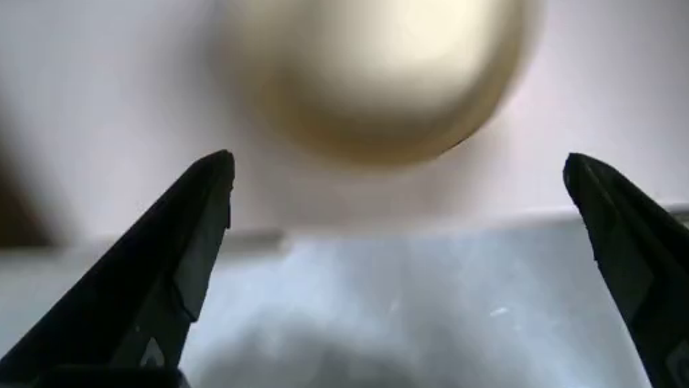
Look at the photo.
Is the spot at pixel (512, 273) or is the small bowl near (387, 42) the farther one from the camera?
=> spot at pixel (512, 273)
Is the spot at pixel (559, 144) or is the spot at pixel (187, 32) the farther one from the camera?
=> spot at pixel (187, 32)
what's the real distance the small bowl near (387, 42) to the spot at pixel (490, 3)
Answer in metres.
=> 0.055
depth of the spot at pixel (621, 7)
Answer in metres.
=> 0.195
